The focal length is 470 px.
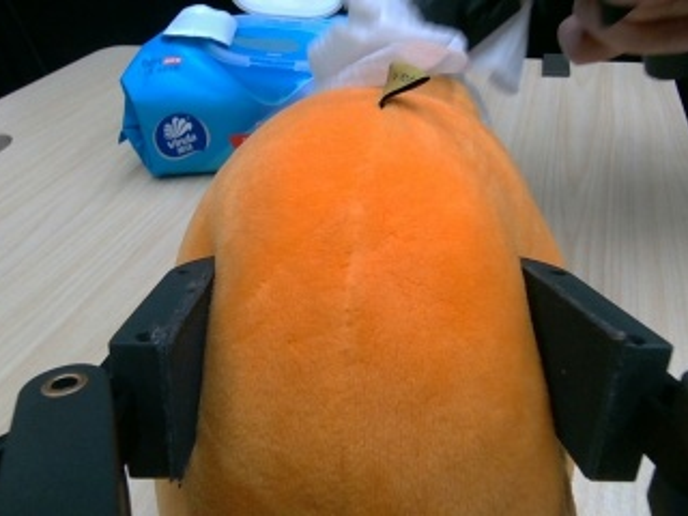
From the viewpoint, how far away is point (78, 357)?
20.2cm

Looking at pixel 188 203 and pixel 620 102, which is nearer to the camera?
pixel 188 203

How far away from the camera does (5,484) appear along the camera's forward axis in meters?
0.046

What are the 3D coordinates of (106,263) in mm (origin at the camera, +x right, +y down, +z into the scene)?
(-131, 3, 250)

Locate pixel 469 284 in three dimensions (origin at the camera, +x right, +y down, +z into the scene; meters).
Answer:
(0.021, 0.005, 0.080)

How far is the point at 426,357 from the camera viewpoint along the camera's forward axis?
7.3 cm

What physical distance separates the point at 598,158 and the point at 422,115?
0.240 metres

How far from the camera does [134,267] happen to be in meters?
0.246

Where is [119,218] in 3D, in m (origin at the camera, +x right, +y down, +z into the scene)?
(-0.139, -0.025, 0.282)

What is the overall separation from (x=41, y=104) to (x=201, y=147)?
26.7cm

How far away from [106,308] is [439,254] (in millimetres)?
198

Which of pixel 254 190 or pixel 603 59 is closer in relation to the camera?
pixel 254 190

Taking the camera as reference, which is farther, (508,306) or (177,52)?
(177,52)

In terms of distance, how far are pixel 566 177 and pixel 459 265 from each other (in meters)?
0.234

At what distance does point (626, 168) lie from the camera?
0.934 feet

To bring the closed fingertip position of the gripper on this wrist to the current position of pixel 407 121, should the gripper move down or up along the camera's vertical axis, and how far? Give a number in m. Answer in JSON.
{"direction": "up", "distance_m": 0.036}

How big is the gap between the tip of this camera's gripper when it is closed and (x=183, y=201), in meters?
0.211

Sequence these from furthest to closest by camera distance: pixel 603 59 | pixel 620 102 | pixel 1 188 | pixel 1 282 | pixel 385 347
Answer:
pixel 620 102, pixel 1 188, pixel 1 282, pixel 603 59, pixel 385 347

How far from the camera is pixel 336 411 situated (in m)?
0.069

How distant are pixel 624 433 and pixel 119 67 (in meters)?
0.567

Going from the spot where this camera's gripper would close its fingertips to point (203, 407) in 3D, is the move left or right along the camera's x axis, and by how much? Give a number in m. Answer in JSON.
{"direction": "left", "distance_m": 0.028}

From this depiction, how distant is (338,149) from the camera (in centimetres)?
9.1

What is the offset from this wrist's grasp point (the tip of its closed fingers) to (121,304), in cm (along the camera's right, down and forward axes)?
(-11.4, 1.5, 11.2)

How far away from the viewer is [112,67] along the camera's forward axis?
1.644ft

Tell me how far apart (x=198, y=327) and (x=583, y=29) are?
0.657 ft

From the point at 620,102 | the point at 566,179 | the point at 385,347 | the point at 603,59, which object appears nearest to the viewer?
the point at 385,347

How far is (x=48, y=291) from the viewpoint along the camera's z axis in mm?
236
